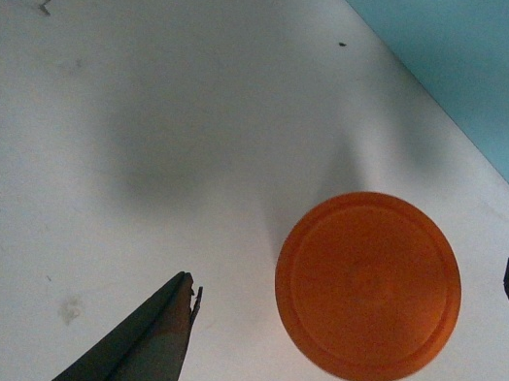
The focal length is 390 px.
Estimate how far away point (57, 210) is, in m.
0.17
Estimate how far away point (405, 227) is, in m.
0.09
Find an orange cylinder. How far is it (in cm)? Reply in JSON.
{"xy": [368, 287], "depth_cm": 8.9}
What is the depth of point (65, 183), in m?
0.17
